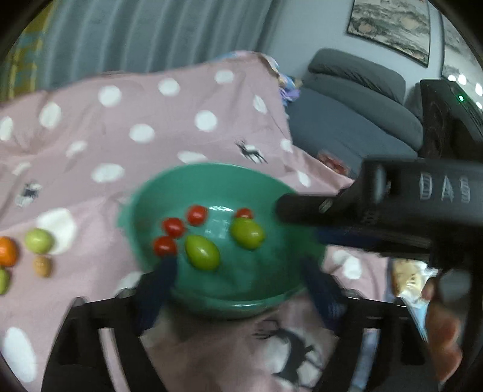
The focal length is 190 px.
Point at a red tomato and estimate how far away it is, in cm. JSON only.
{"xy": [196, 214], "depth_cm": 24.9}
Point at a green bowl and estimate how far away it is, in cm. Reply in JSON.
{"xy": [250, 282], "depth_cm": 20.6}
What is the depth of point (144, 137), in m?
0.44
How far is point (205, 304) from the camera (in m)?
0.11
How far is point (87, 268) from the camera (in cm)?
15.4
